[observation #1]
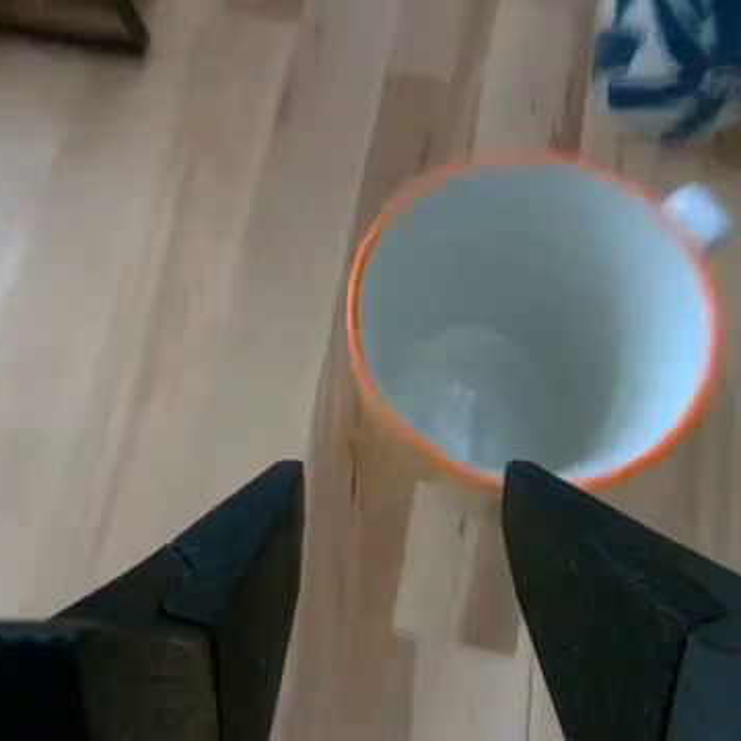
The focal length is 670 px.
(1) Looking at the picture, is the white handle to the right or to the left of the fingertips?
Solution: right
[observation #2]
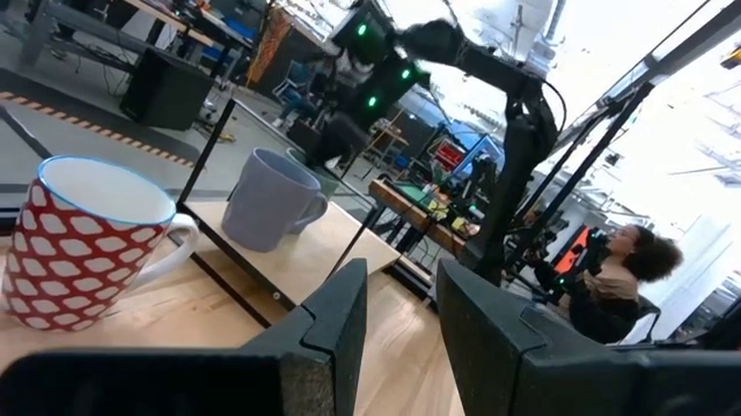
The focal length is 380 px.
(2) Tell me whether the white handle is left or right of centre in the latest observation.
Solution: left
